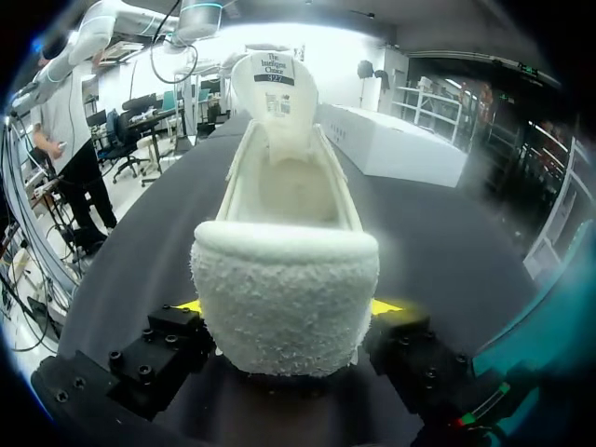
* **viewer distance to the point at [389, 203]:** 0.269 m.
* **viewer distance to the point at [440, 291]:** 0.148 m.
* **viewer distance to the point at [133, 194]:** 1.679 m.
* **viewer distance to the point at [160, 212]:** 0.223 m.
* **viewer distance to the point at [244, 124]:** 0.658 m.
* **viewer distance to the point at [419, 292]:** 0.150 m.
